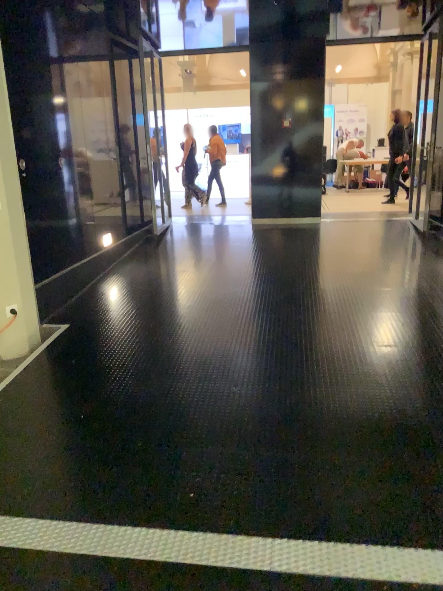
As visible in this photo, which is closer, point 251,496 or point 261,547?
point 261,547

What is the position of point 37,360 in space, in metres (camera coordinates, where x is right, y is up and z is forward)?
(-1.32, -0.47, 3.49)

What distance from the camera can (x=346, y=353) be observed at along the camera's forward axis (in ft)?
11.3

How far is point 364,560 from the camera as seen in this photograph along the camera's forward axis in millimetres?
1822

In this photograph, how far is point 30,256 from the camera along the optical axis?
473cm

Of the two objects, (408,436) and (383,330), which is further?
(383,330)

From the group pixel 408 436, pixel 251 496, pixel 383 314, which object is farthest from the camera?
pixel 383 314

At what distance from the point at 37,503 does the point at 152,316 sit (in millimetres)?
2228

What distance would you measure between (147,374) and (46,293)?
1.90 meters

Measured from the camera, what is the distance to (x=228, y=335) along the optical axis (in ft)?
12.5

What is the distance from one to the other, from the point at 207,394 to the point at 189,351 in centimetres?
64

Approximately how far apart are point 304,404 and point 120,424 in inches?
41.6

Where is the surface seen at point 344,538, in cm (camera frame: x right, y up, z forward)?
(48, -97, 194)

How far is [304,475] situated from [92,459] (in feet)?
3.43

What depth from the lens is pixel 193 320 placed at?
413 centimetres

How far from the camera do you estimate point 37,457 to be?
248cm

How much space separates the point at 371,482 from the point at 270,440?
54cm

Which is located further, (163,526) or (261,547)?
(163,526)

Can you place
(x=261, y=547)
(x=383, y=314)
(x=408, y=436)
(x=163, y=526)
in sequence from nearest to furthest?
(x=261, y=547) → (x=163, y=526) → (x=408, y=436) → (x=383, y=314)

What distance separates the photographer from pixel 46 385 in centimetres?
314

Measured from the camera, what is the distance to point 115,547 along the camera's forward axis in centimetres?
194

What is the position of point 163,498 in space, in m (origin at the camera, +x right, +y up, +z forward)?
(-0.26, -0.91, 2.18)

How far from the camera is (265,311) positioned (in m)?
4.24
